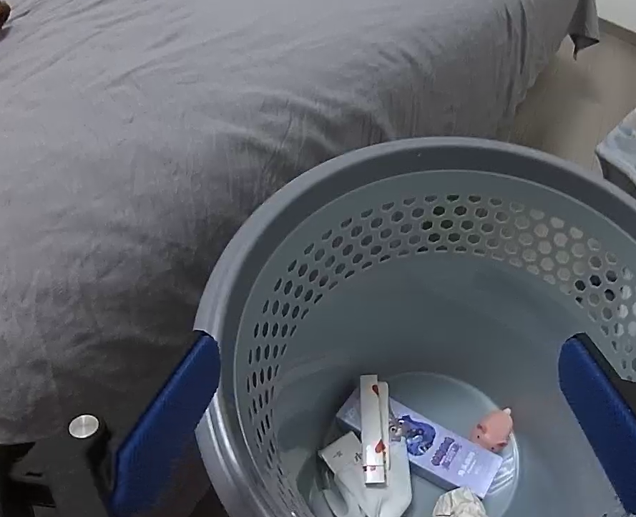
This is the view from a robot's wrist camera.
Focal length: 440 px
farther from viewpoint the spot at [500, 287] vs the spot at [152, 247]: the spot at [500, 287]
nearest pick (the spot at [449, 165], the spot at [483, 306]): the spot at [449, 165]
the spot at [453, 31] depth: 0.40 m
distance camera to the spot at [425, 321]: 0.36 m
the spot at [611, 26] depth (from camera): 1.50 m
